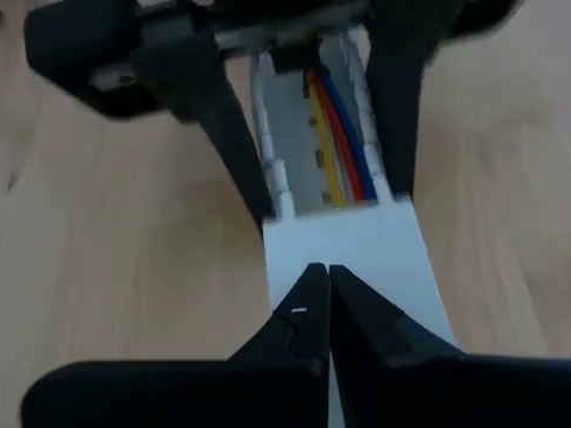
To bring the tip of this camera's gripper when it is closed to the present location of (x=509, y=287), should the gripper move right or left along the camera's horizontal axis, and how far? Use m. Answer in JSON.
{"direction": "right", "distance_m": 0.087}

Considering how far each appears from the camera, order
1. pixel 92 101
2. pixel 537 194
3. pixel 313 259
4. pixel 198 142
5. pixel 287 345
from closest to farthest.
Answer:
1. pixel 287 345
2. pixel 313 259
3. pixel 92 101
4. pixel 537 194
5. pixel 198 142

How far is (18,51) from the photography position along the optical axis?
0.978ft

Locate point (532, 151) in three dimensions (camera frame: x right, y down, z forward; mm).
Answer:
(128, -32, 197)

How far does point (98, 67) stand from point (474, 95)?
19.1cm

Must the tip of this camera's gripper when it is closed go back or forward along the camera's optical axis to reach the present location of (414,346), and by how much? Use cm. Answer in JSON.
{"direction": "back", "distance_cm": 4.8}

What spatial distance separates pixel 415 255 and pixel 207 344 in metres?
0.098

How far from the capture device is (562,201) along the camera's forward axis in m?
0.182

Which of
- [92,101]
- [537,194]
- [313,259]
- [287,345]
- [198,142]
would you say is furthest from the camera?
[198,142]

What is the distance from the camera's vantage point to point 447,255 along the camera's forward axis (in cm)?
17.5

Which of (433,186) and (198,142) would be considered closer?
(433,186)

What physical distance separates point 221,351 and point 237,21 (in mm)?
133

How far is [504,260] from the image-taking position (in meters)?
0.172

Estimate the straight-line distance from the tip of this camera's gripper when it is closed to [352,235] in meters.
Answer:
0.024

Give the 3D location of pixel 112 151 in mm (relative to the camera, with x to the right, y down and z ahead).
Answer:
(-105, -38, 232)

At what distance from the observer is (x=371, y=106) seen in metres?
0.147

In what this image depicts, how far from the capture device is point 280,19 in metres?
0.146

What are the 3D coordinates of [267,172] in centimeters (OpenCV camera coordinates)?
(-0.7, -1.5, 14.1)

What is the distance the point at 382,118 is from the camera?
14.1 centimetres

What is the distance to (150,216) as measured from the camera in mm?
204

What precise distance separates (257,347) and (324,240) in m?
0.068

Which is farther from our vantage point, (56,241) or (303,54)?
(56,241)

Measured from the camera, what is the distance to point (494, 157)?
199mm

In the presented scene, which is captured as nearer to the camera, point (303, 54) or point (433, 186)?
point (303, 54)

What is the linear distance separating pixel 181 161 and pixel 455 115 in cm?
15.4

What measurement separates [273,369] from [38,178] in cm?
24.7

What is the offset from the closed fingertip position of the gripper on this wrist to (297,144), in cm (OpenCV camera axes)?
(-0.6, -4.6, 4.0)
